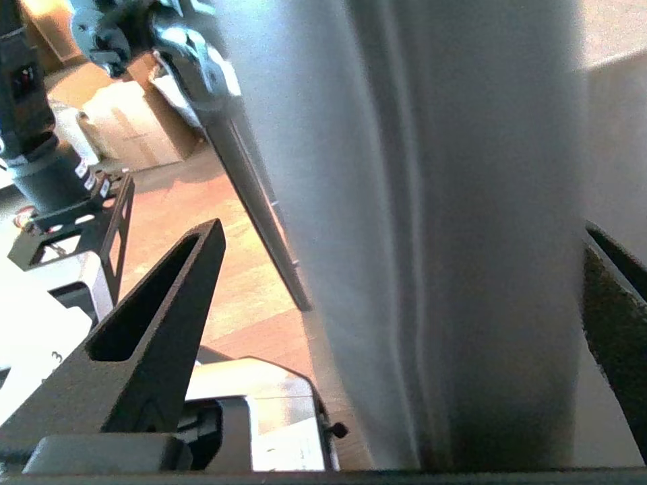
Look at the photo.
Q: Could you check if the point at (327,457) is closer to the camera than 300 millimetres?
A: Nope.
Q: In terms of distance to the camera, which is greater: the point at (246,370) or the point at (135,250)?
A: The point at (135,250).
Q: Work out how far the point at (5,153) is from the camera's viewpoint.
A: 514 millimetres.
Q: Camera-to-point at (230,425) range?
A: 611 millimetres.
Q: Which one is more in the foreground, the point at (275,428) or the point at (89,313)?
A: The point at (89,313).
Q: How distant is the point at (230,425) from the point at (135,250)?
A: 985 millimetres.
Q: Give me the direct distance from the point at (89,313) to the point at (327,457).
A: 337 millimetres.
